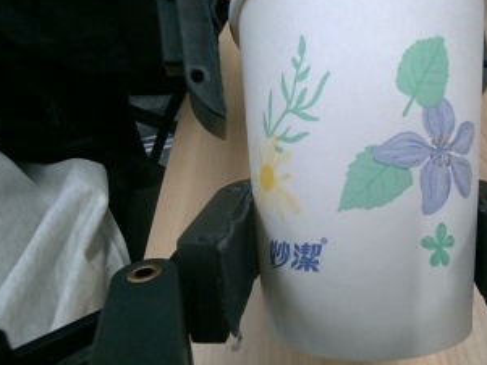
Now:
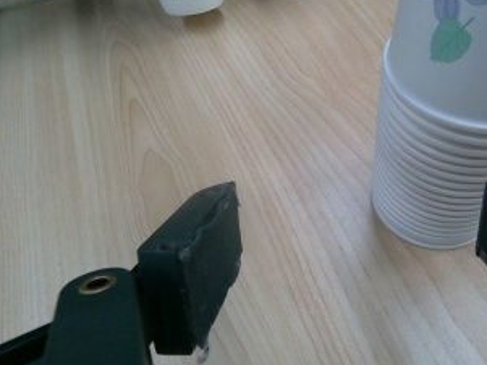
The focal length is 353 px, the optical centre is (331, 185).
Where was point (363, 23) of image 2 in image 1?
out of view
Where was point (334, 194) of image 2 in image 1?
out of view
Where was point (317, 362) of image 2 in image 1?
out of view
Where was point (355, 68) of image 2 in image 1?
out of view
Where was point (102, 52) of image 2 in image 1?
hidden
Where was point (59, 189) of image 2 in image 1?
hidden
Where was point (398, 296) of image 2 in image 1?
out of view
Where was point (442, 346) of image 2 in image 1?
out of view
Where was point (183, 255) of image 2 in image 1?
on the gripper
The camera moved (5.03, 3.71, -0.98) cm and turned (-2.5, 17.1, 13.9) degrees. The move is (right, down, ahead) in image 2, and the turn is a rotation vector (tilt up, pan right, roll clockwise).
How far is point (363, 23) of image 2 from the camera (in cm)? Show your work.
In image 1: out of view, so can't triangulate
Depth: about 31.3 cm
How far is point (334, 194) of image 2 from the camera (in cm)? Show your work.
In image 1: out of view, so can't triangulate
Depth: about 21.3 cm
